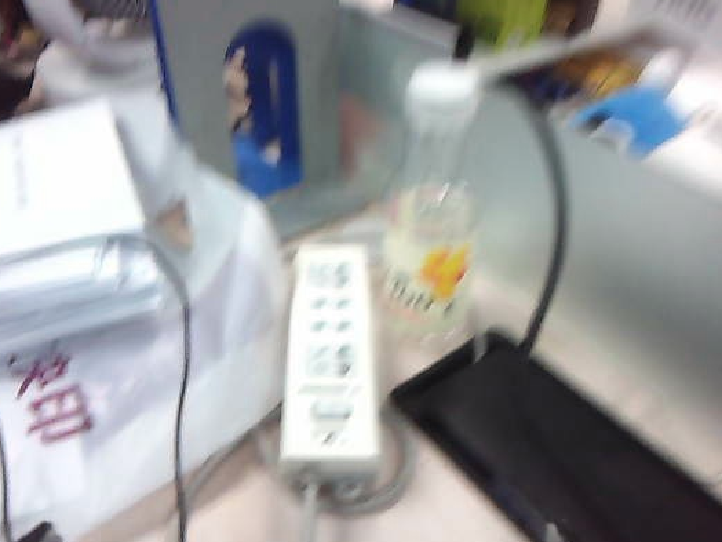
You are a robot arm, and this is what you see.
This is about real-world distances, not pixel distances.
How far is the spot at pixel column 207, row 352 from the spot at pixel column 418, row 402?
around 5.6 inches
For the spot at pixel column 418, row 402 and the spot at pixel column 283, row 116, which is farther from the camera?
the spot at pixel column 283, row 116
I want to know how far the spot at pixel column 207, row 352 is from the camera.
around 15.3 inches
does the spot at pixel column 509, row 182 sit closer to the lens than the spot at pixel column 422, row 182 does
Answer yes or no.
no
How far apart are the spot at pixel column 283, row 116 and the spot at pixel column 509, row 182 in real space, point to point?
around 9.0 inches
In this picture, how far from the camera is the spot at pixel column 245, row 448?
around 15.5 inches
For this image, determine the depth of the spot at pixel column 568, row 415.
around 16.2 inches
